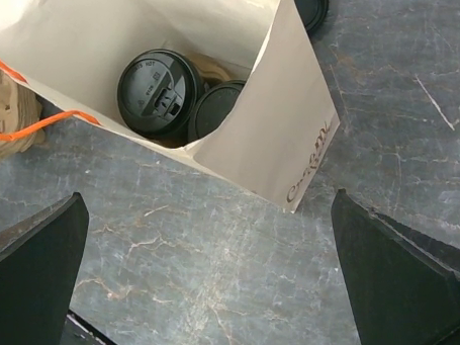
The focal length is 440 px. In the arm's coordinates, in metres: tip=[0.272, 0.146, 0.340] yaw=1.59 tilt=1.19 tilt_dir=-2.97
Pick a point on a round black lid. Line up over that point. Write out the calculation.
Round black lid: at (160, 89)
Going straight down, the gripper lands at: (329, 252)
Gap right in the image: about -0.134 m
Gap up in the image: about 0.151 m
Image right, in the arm's axes = (cos(yaw), sin(yaw)) = (cos(1.59), sin(1.59)) = (-0.019, 1.000)
Image up, in the arm's axes = (-sin(yaw), cos(yaw)) = (-1.000, -0.019)
Move = gap right * image right + gap up * image up = -0.134 * (-0.019, 1.000) + 0.151 * (-1.000, -0.019) = (-0.148, -0.137) m
Goal = tip + move = (0.272, 0.146) + (-0.148, -0.137) = (0.124, 0.009) m
Distance to move = sqrt((-0.148)^2 + (-0.137)^2) = 0.202 m
Already lined up (within 0.02 m)? 0.202 >= 0.02, so no
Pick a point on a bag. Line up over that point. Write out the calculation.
Bag: at (82, 5)
Going straight down, the gripper lands at: (329, 252)
Gap right in the image: about -0.171 m
Gap up in the image: about 0.203 m
Image right, in the arm's axes = (cos(yaw), sin(yaw)) = (cos(1.59), sin(1.59)) = (-0.019, 1.000)
Image up, in the arm's axes = (-sin(yaw), cos(yaw)) = (-1.000, -0.019)
Move = gap right * image right + gap up * image up = -0.171 * (-0.019, 1.000) + 0.203 * (-1.000, -0.019) = (-0.200, -0.175) m
Goal = tip + move = (0.272, 0.146) + (-0.200, -0.175) = (0.072, -0.029) m
Distance to move = sqrt((-0.200)^2 + (-0.175)^2) = 0.266 m
Already lined up (within 0.02 m)? 0.266 >= 0.02, so no
